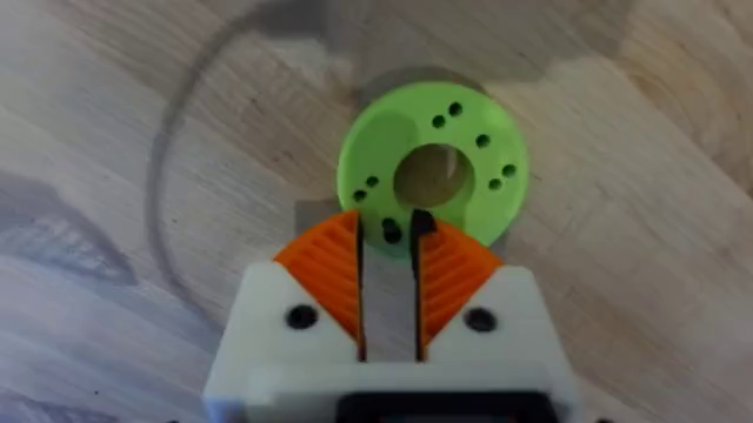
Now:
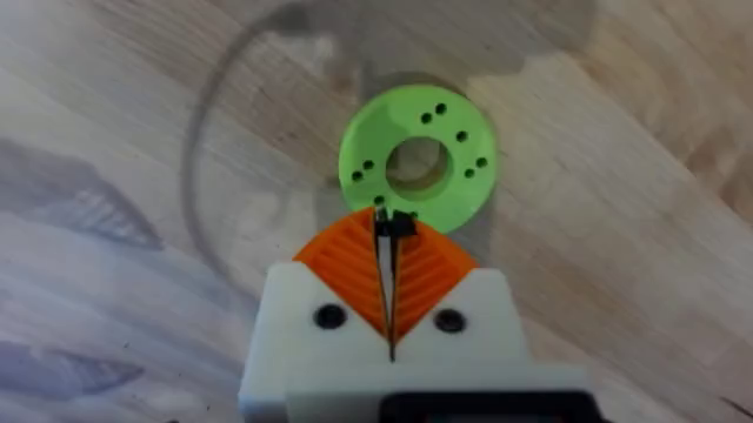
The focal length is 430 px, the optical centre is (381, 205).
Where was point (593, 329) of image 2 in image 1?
[633, 378]
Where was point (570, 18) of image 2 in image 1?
[618, 19]
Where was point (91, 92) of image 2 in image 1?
[52, 102]
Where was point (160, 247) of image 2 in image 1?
[134, 281]
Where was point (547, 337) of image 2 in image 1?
[580, 387]
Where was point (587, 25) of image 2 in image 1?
[638, 28]
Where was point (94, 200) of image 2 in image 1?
[58, 227]
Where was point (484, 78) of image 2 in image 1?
[514, 89]
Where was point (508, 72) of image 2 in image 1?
[543, 82]
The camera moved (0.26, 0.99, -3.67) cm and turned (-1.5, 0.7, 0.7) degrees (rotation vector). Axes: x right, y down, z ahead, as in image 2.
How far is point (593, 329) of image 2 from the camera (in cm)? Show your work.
In image 1: (633, 378)
Lens distortion: small
Without the rotation = (633, 378) rotated by (1.5, -0.7, -0.7) degrees = (626, 361)
Parallax in x = 626 - 593 = 33 px
Pixels from centre = 626 - 381 = 245 px
Depth = (focal length * move right - pixels from centre * move ahead) / parallax = (430 * 0.26 - 245 * (-3.67)) / 33 = (111.8 - (-899.15)) / 33 = 1010.95 / 33 = 30.6 cm
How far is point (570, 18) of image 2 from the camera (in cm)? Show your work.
In image 1: (618, 19)
Lens distortion: small
Without the rotation = (618, 19) rotated by (1.5, -0.7, -0.7) degrees = (612, 4)
Parallax in x = 612 - 570 = 42 px
Pixels from centre = 612 - 381 = 231 px
Depth = (focal length * move right - pixels from centre * move ahead) / parallax = (430 * 0.26 - 231 * (-3.67)) / 42 = (111.8 - (-847.77)) / 42 = 959.57 / 42 = 22.8 cm
